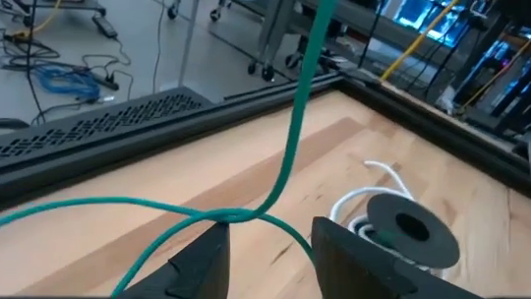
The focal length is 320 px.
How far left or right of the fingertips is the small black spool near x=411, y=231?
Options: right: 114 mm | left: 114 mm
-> right: 114 mm
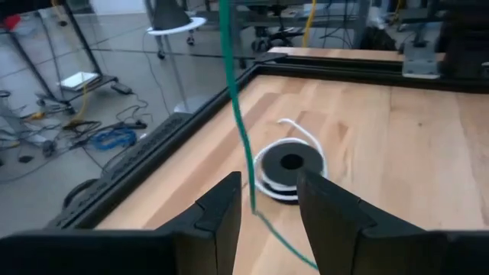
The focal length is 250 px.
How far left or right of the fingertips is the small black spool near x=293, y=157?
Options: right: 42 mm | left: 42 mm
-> right: 42 mm
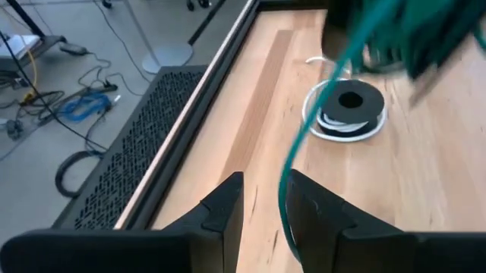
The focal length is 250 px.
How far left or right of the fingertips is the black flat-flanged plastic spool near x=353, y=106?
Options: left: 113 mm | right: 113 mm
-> right: 113 mm
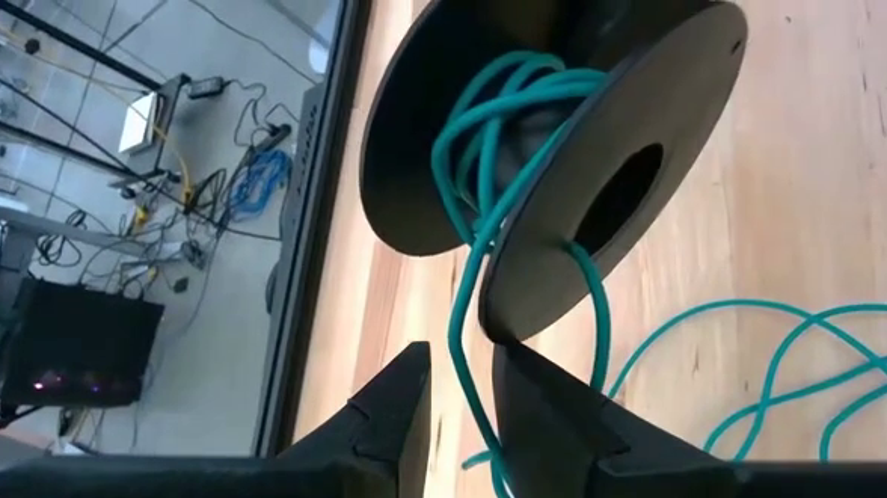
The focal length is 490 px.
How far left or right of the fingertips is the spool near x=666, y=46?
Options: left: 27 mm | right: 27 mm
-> right: 27 mm
